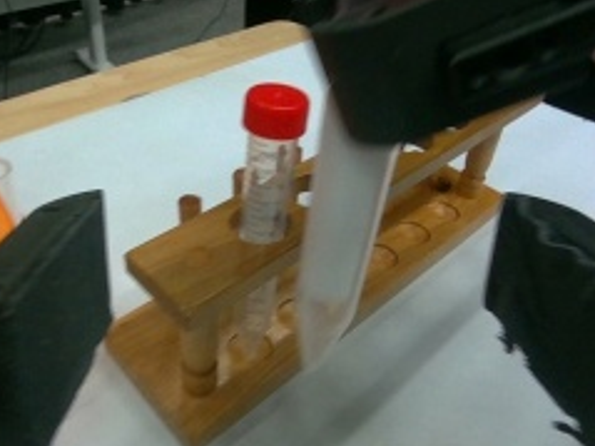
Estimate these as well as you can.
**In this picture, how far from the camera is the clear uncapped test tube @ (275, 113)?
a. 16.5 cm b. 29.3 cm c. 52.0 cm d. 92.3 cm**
a. 16.5 cm

